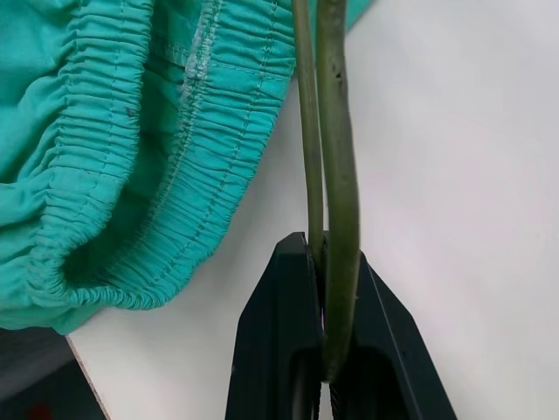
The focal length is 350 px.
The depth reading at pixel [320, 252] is 80 mm.
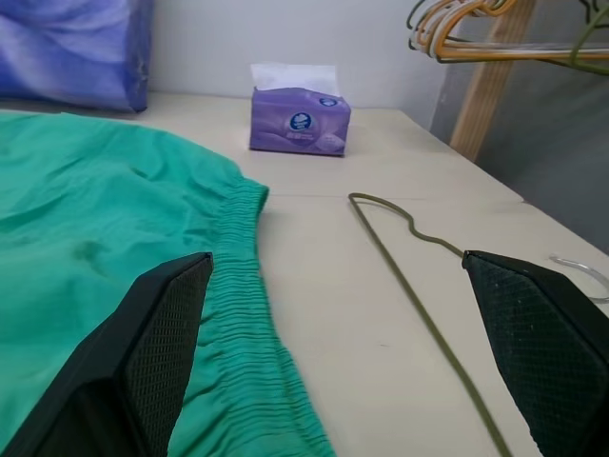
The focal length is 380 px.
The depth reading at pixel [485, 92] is 551 mm.
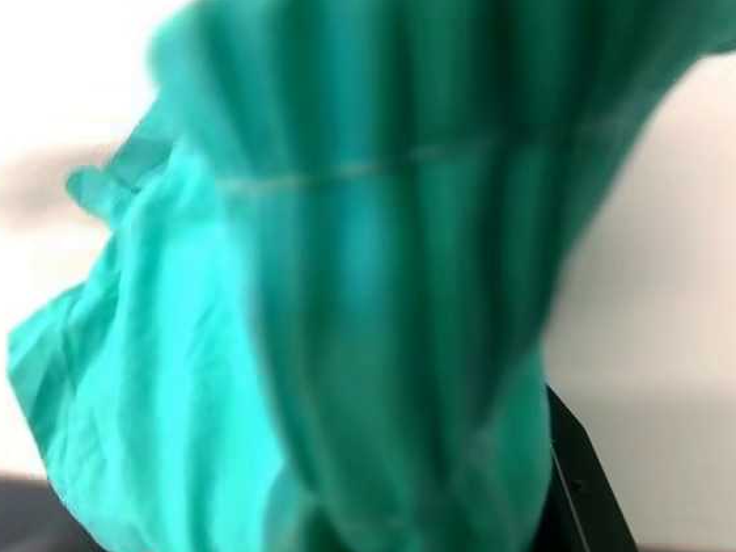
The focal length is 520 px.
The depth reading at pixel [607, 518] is 61 mm.
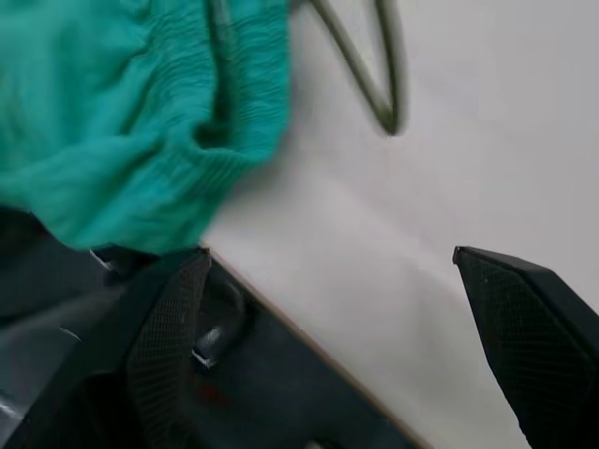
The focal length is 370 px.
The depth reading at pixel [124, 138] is 136 mm.
